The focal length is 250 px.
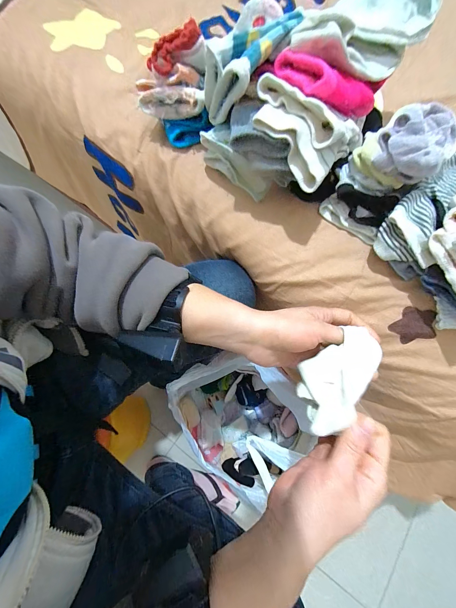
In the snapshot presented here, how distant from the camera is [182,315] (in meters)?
0.26

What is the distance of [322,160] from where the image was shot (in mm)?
242

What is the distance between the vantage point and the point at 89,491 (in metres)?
0.34

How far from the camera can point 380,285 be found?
286 millimetres

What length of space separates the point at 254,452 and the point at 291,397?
117 millimetres

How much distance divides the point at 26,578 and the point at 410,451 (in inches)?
17.06

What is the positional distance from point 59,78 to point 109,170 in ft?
0.43

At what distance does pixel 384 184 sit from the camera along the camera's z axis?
25.6 cm

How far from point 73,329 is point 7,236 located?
0.15 meters

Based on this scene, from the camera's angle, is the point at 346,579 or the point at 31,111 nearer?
the point at 31,111

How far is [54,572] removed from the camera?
0.763 feet

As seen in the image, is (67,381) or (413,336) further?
(67,381)

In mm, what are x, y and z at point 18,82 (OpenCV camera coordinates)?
(-333, -352, 394)

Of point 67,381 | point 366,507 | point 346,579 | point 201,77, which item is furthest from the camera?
point 346,579

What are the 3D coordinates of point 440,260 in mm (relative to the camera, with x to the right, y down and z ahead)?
(198, -41, 232)

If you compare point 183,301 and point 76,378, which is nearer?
point 183,301

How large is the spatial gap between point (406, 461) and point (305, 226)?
1.243 ft

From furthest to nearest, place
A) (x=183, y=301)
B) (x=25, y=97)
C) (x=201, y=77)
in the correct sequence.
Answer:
(x=25, y=97), (x=201, y=77), (x=183, y=301)

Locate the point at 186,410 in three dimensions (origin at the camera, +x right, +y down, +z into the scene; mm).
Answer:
(-101, 257, 600)

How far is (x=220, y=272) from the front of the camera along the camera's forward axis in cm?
32.8

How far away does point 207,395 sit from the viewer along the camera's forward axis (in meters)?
0.66

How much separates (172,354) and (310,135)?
24.2cm

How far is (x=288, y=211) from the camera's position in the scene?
0.31 metres
